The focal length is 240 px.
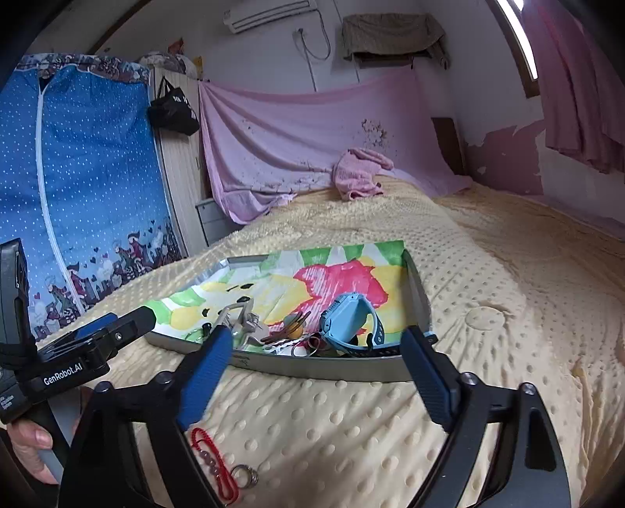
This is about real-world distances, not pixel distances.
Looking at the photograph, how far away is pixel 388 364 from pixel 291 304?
186 millimetres

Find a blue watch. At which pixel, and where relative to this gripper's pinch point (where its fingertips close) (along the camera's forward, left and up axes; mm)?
(351, 317), offset (95, -35, -15)

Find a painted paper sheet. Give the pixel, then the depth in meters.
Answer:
[332, 281], 0.368 meters

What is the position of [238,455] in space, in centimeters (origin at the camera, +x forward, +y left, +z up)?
(13.0, 5.7, -14.4)

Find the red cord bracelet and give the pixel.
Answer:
(213, 461)

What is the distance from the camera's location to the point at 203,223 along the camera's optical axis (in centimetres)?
150.6

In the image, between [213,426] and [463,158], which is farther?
[463,158]

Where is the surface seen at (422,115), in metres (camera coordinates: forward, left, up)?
(1.377, -0.788, 1.081)

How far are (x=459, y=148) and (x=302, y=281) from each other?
5.672 feet

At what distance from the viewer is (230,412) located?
0.169 metres

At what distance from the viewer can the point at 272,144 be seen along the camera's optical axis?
4.948 feet

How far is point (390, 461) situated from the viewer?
0.358 feet

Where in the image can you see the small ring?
(245, 474)

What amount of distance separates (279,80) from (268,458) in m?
2.074

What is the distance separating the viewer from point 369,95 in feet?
4.645

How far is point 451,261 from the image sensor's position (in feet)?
1.159

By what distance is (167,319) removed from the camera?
0.301m

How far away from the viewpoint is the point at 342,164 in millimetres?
1295

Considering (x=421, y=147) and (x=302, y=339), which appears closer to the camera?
(x=302, y=339)

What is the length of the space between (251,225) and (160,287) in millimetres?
565

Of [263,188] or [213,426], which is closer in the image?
[213,426]
